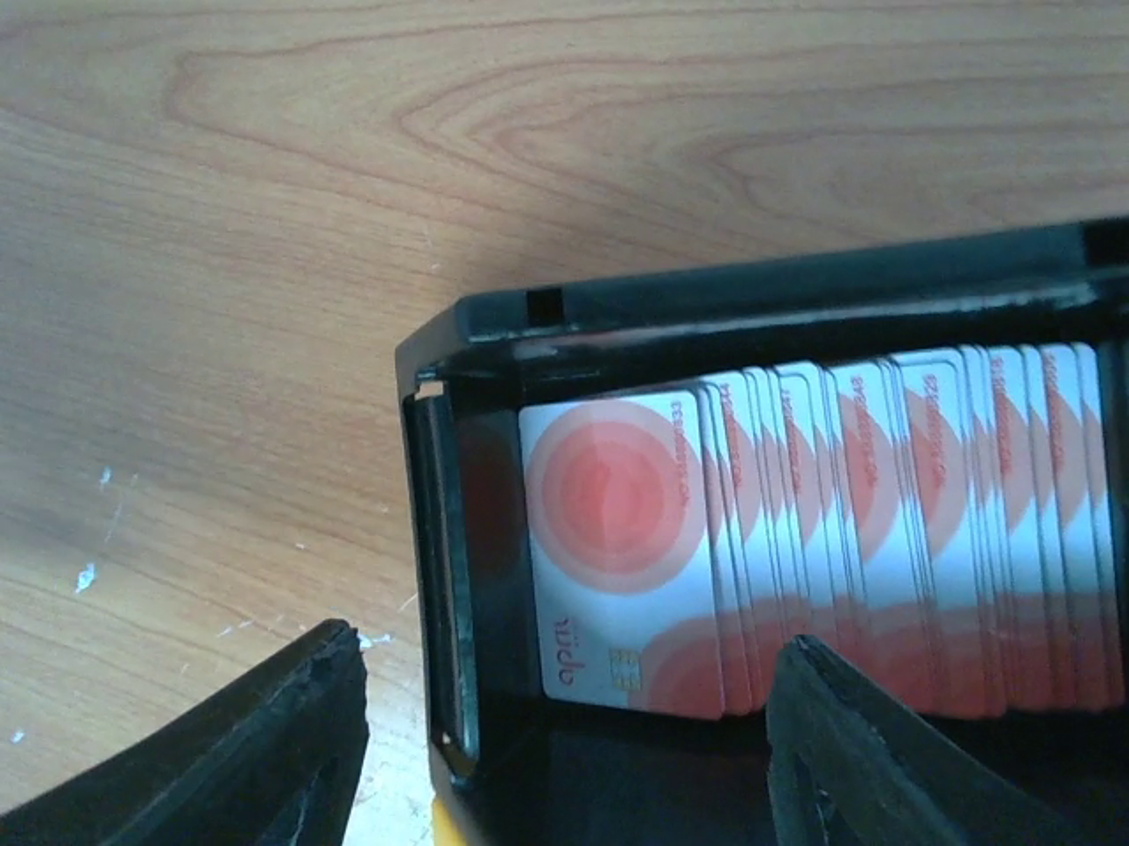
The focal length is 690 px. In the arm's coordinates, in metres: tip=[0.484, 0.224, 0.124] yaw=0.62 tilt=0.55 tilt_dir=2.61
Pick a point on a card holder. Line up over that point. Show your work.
Card holder: at (531, 767)
Where the gripper would land: (659, 548)
Gap right in the image ≈ -0.031 m
Gap up in the image ≈ -0.053 m
Image right, in the arm's axes = (cos(yaw), sin(yaw)) = (cos(0.62), sin(0.62)) = (0.814, 0.581)
Image up, in the arm's axes = (-sin(yaw), cos(yaw)) = (-0.581, 0.814)
Move = gap right × image right + gap up × image up = -0.031 × (0.814, 0.581) + (-0.053) × (-0.581, 0.814) = (0.006, -0.061) m
New position = tip + move = (0.484, 0.224) + (0.006, -0.061) = (0.490, 0.163) m
Length of the move = √(0.006² + (-0.061)²) = 0.061 m
Lined up before moving (within 0.02 m)? 0.061 ≥ 0.02, so no
